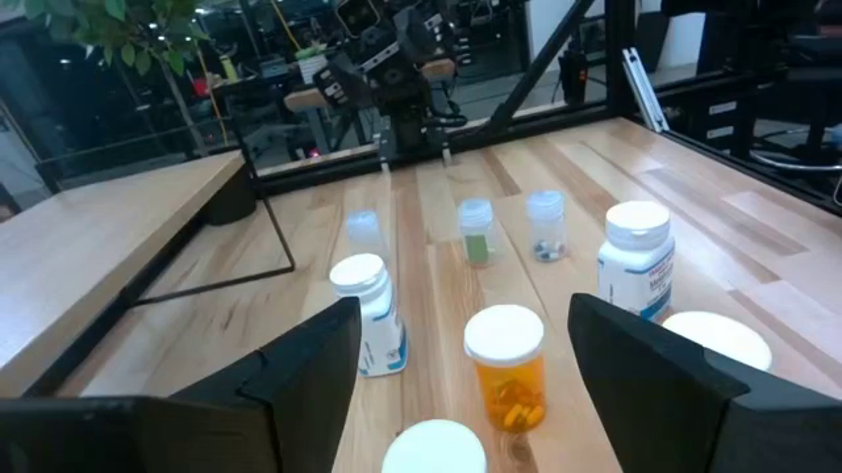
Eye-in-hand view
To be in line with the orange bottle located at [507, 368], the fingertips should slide 3.3 centimeters right.
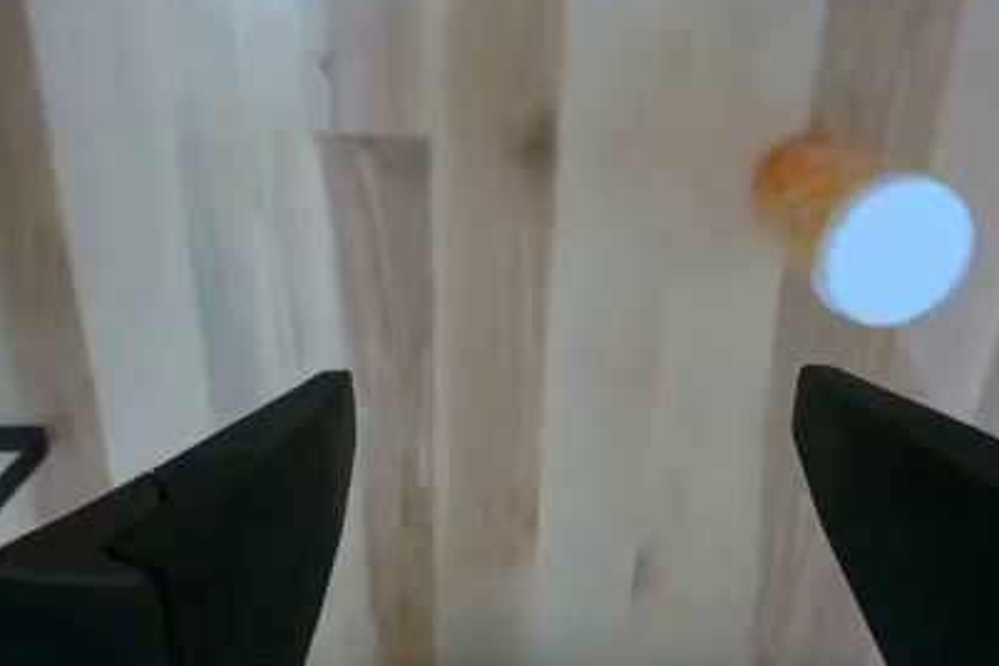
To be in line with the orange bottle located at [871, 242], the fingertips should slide 9.0 centimeters right.
